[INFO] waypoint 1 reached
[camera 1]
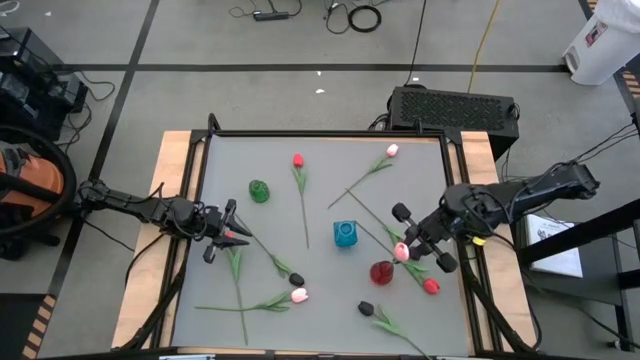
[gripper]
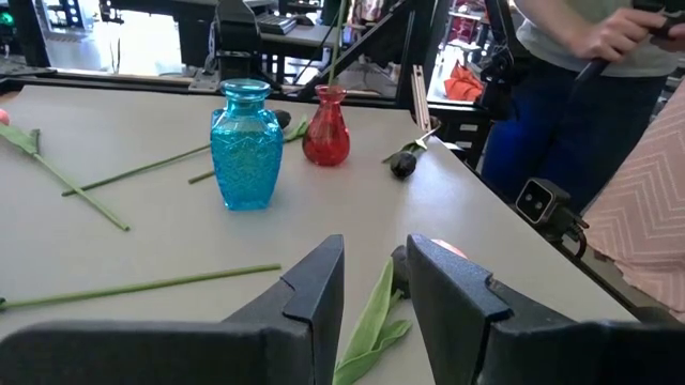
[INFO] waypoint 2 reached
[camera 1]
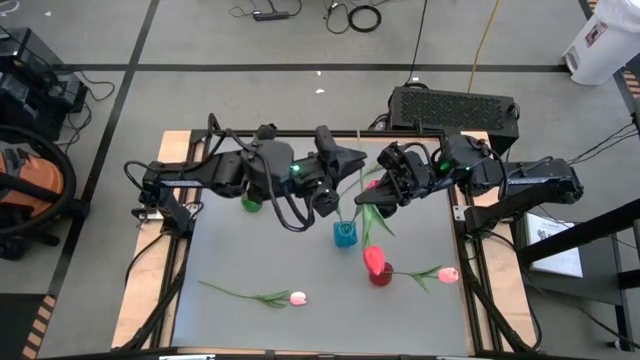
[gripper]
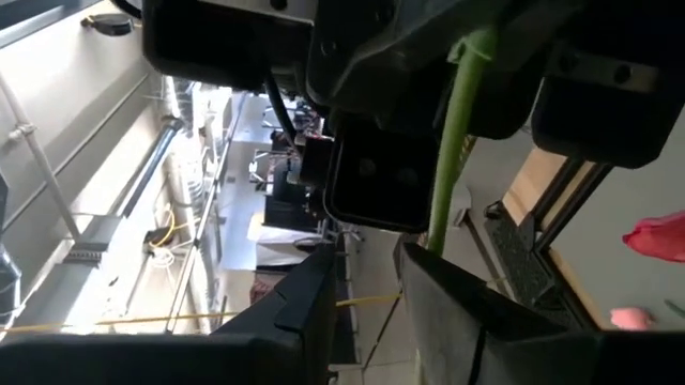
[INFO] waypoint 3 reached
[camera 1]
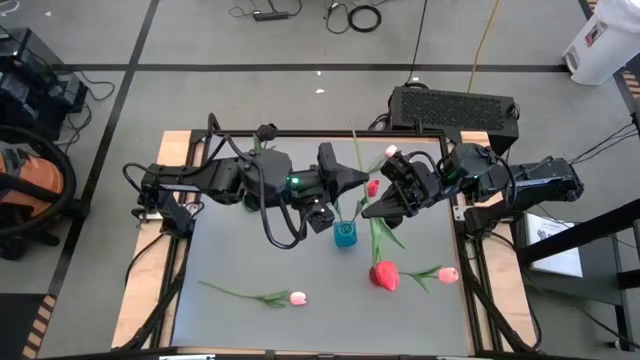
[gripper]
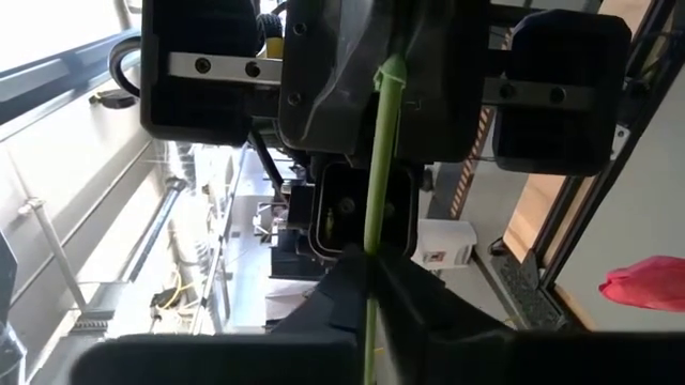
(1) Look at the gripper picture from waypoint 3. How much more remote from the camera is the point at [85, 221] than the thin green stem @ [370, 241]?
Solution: 2.96 meters.
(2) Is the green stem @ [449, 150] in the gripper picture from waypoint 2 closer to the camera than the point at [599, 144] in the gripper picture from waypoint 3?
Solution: Yep.
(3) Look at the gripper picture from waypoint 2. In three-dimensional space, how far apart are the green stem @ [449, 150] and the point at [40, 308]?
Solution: 3.30 meters.
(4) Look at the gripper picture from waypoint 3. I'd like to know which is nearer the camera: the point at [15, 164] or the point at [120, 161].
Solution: The point at [15, 164].
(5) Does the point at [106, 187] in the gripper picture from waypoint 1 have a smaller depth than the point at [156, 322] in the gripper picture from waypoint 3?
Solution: Yep.
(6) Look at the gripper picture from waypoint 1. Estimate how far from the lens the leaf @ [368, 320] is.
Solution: 0.25 meters.
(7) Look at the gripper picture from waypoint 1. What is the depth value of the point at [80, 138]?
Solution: 0.46 meters.
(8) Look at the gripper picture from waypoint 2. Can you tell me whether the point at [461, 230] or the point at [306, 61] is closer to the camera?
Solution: The point at [306, 61].
